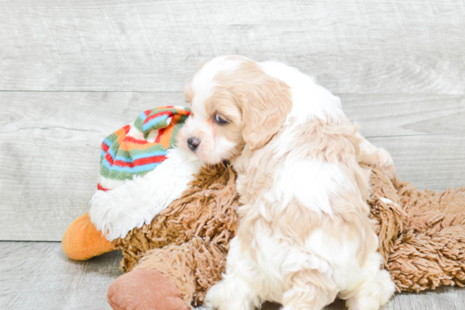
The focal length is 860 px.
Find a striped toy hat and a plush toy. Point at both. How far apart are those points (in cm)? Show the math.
Striped toy hat: at (139, 145), depth: about 69.4 cm
Plush toy: at (205, 223), depth: about 68.5 cm
Difference across the image: about 8.3 cm
Depth difference = 69.4 - 68.5 = 0.9 cm
Total distance = sqrt(difference across the image^2 + depth difference^2) = sqrt(8.3^2 + 0.9^2) = 8.3 cm
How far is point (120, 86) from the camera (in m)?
0.763
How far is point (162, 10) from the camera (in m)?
0.747
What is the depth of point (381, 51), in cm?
76.5
